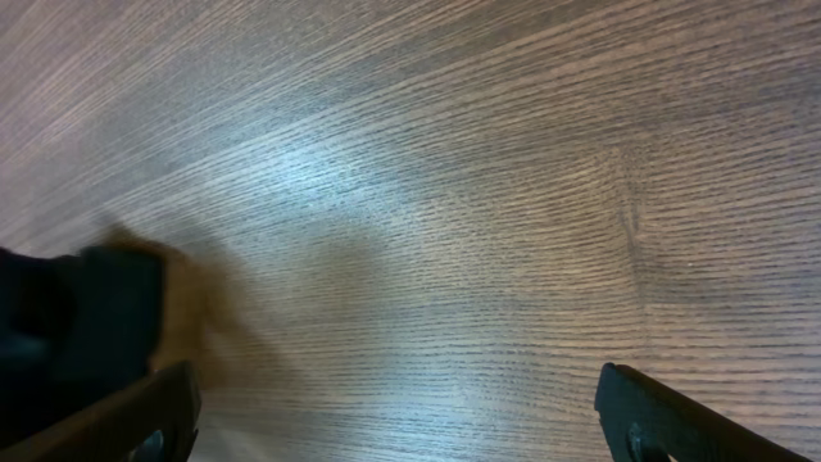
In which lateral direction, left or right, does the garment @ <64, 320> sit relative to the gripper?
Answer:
left
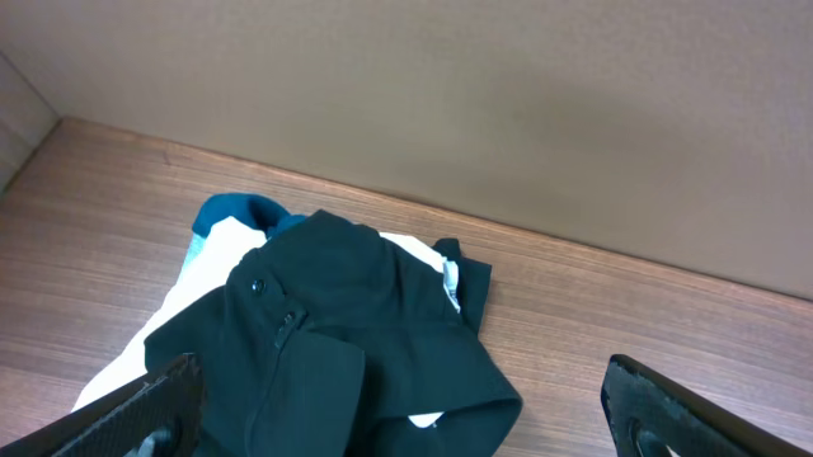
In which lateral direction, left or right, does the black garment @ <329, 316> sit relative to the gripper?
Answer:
left
